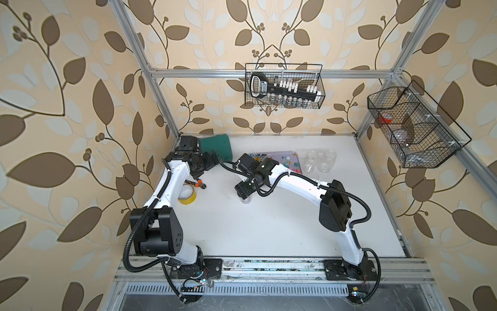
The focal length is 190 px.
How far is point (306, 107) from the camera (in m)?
0.905
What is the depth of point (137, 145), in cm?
87.9
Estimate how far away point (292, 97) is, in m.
0.882
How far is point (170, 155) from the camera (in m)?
0.605
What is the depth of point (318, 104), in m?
0.920
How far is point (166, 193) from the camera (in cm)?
48.2
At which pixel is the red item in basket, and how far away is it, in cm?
(387, 119), 82.5 cm
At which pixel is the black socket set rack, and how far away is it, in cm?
(282, 93), 87.1 cm
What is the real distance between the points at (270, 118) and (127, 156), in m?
0.765
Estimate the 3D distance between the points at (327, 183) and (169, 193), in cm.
42.6
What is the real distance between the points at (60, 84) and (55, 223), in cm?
38.4
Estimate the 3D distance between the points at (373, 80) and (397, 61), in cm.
11.9
